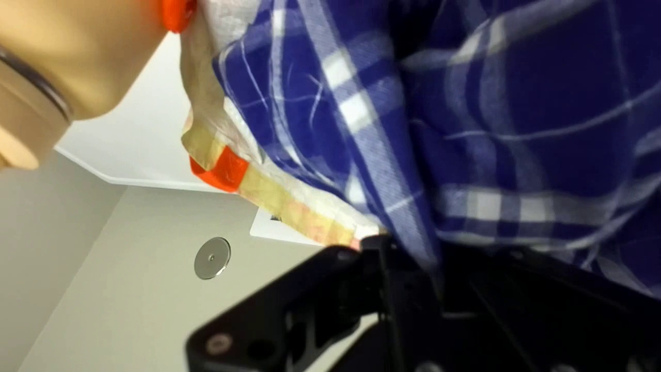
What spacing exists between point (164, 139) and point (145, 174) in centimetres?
26.3

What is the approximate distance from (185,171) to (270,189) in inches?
23.07

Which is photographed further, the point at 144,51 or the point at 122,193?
the point at 122,193

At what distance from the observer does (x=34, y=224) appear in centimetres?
90.8

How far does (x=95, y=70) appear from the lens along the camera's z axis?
16.1 cm

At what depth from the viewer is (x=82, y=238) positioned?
1.021 m

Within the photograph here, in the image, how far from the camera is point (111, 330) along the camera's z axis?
0.892 metres

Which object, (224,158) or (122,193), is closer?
(224,158)

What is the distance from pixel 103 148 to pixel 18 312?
437 millimetres

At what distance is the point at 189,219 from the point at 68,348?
405 millimetres

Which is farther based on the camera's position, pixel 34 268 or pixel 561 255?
pixel 34 268

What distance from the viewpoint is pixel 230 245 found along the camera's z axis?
0.905 meters

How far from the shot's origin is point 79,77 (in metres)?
0.159

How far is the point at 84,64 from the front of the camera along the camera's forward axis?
157mm

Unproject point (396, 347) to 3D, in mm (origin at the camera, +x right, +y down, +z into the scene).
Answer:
(13, 32, 76)

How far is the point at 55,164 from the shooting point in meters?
0.942

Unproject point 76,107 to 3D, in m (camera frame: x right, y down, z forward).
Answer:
(-0.114, -0.036, 0.168)

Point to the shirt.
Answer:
(465,119)

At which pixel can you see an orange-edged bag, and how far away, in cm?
[222,170], 31.7 cm
